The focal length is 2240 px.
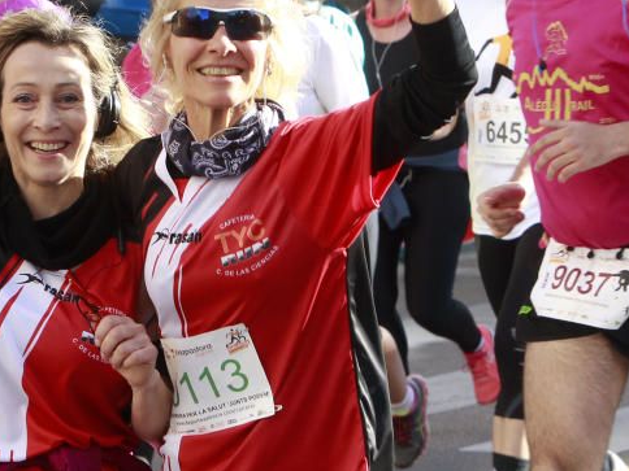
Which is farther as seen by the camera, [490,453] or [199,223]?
[490,453]

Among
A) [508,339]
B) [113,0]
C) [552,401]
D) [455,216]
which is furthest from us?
[113,0]

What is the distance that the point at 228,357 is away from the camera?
3.92 meters

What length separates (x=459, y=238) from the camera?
7.89m

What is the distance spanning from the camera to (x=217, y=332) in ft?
12.9

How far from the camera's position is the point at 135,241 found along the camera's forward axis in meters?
4.01

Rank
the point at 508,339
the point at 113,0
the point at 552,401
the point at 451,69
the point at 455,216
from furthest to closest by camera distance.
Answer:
1. the point at 113,0
2. the point at 455,216
3. the point at 508,339
4. the point at 552,401
5. the point at 451,69

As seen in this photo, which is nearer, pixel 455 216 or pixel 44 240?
pixel 44 240

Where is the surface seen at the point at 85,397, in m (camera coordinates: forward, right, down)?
(3.94, -0.40, 0.29)

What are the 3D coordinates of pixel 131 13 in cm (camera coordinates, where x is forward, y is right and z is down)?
(1258, -103, -125)

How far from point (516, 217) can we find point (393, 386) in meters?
1.78

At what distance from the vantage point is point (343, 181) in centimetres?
392

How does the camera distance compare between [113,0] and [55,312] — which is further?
[113,0]

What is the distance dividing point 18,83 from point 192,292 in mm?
524

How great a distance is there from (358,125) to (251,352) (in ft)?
1.45

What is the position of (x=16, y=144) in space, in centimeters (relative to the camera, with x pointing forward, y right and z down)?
(407, -54, -17)

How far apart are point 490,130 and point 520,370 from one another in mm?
897

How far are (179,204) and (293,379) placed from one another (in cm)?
37

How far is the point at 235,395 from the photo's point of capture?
3.92 m

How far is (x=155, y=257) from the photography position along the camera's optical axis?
3.96 m

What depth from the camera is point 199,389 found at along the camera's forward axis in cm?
394

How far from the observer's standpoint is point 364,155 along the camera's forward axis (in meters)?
3.92

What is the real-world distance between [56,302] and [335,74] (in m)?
2.52
